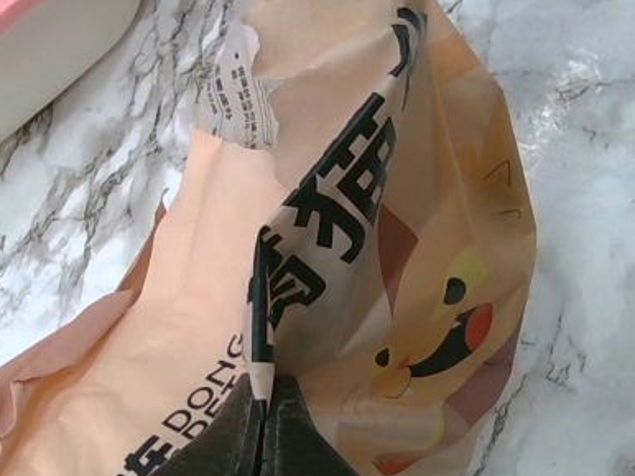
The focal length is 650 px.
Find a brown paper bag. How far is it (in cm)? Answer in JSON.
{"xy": [352, 190], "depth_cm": 12.5}
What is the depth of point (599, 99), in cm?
27.1
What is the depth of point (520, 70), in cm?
28.3
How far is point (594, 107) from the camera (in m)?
0.271
